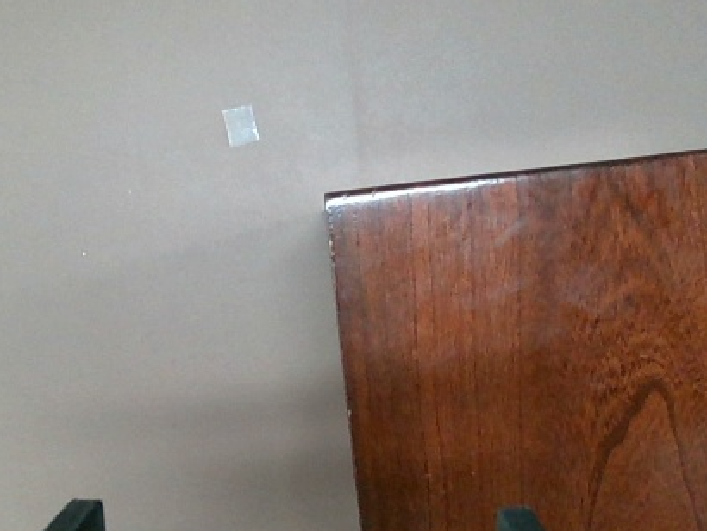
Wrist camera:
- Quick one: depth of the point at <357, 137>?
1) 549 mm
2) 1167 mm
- 1
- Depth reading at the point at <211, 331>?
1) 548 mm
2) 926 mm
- 1
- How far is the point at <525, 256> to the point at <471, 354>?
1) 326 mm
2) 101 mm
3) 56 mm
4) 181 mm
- 3
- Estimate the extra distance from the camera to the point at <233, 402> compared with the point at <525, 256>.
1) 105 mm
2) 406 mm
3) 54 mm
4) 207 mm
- 4
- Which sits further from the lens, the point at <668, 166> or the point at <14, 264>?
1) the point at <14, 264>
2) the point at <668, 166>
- 1
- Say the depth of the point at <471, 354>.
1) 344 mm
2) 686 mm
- 1
